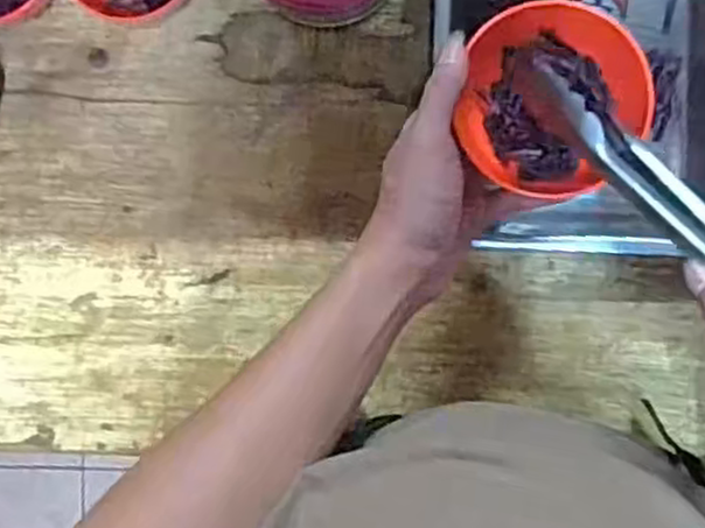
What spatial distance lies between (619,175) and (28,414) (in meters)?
0.487

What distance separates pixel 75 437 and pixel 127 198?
0.638ft

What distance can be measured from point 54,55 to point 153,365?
264 mm

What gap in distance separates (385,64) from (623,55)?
0.762ft

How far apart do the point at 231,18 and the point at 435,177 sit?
0.983 feet

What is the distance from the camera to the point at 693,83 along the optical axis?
646 mm

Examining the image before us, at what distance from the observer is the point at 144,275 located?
2.242ft

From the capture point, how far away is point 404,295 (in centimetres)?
46.8

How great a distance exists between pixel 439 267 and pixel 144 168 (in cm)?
30.8

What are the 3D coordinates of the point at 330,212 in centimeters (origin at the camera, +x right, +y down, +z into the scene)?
(-1.7, -4.1, 68.4)

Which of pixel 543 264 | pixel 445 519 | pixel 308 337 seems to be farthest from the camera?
pixel 543 264

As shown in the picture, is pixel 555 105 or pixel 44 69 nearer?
pixel 555 105

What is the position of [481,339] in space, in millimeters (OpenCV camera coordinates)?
(99, 58, 670)

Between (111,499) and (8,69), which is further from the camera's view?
(8,69)

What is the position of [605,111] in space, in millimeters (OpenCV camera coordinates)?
(139, -84, 479)

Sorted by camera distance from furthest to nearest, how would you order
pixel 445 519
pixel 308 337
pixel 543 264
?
1. pixel 543 264
2. pixel 308 337
3. pixel 445 519

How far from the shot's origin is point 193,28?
2.236ft

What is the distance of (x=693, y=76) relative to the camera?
2.122ft

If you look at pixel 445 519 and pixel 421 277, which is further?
pixel 421 277

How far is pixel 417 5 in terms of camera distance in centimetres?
67.4

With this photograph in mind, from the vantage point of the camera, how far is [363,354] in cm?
45.7

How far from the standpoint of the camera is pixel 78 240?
68.9 cm

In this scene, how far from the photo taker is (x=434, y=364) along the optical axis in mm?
667
